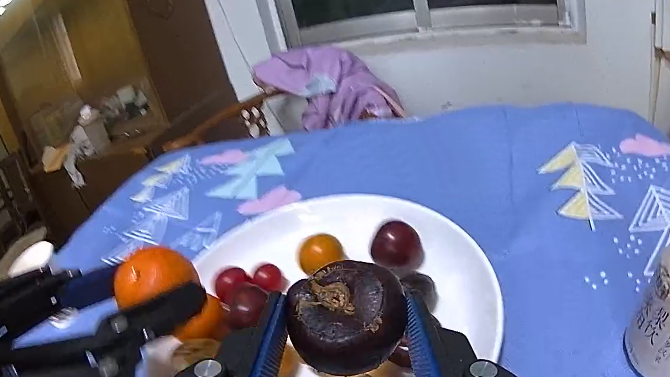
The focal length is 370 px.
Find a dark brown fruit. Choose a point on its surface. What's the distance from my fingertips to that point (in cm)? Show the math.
Where the fingertips would meet: pixel (350, 309), depth: about 12.9 cm
Dark brown fruit: pixel (346, 316), depth: about 11.0 cm
Forward = object depth - fingertip depth = 11.0 - 12.9 = -1.9 cm
Right of the fingertips: about -0.1 cm
Down from the fingertips: about -0.3 cm
Straight-line distance = sqrt(forward^2 + right^2 + down^2) = sqrt((-1.9)^2 + (-0.1)^2 + (-0.3)^2) = 1.9 cm
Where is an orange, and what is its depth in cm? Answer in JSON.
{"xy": [152, 271], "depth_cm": 15.0}
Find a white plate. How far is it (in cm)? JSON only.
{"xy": [468, 290], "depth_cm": 23.9}
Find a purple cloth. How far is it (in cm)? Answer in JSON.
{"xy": [340, 89], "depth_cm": 100.4}
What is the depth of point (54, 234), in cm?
139.7
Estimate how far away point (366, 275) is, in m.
0.120
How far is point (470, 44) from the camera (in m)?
1.116
